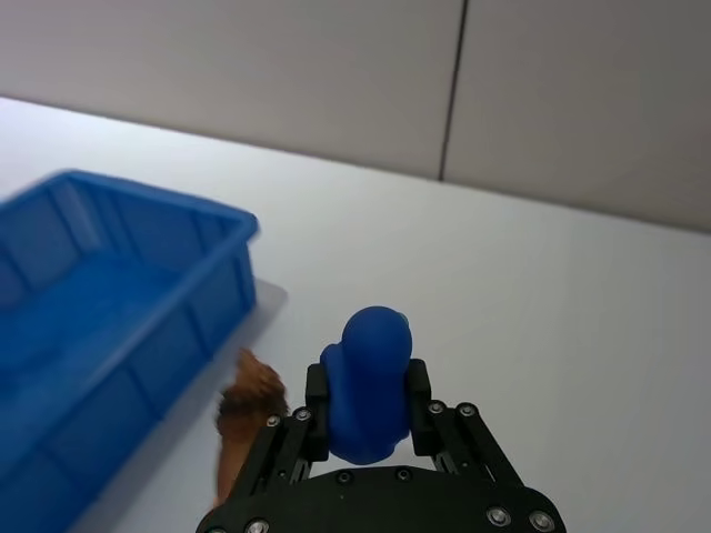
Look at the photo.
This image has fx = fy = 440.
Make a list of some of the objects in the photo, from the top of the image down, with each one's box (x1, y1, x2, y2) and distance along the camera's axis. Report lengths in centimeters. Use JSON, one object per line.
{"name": "blue plastic bin", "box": [0, 171, 258, 533], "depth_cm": 33.0}
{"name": "brown toy animal", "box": [214, 349, 288, 506], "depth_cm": 19.2}

